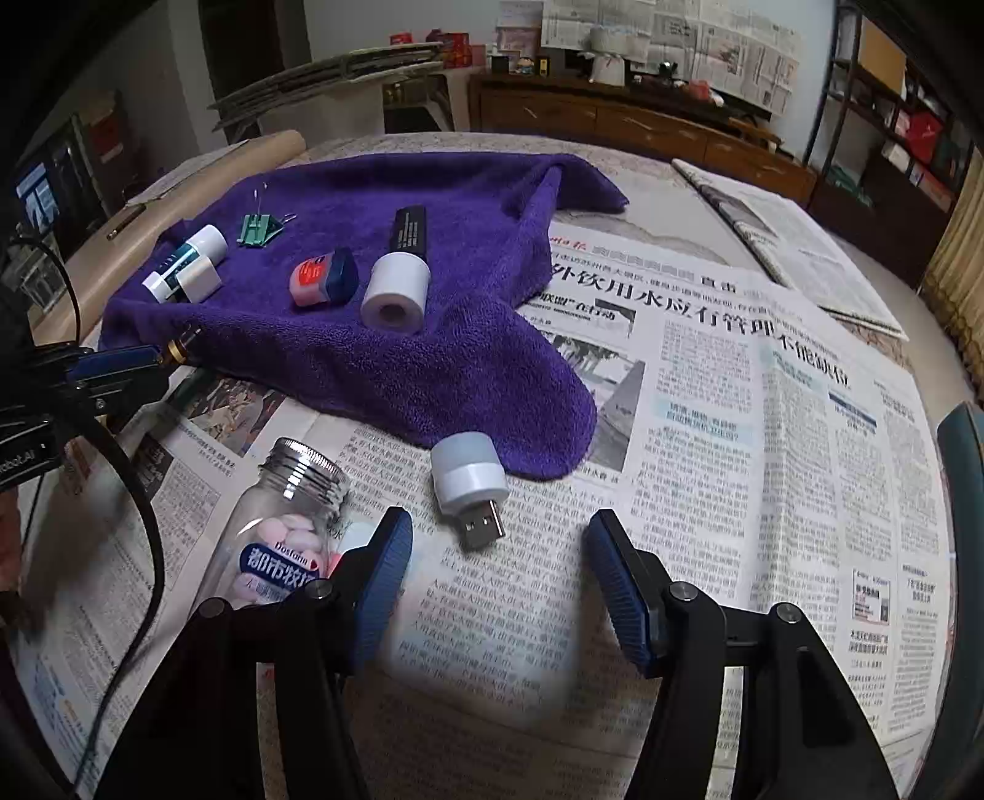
Need the white charger located at (466, 471)'s length. (Unit: centimeters) Roughly is fine. Just the number. 4
To grasp the white charger located at (466, 471), what opening width is needed in centimeters? Roughly is fine. Just the number. 2
Quick check: how far is the white cylinder located at (394, 301) from the white charger located at (466, 471) in centimeters? Roughly is fine. Just the number. 8
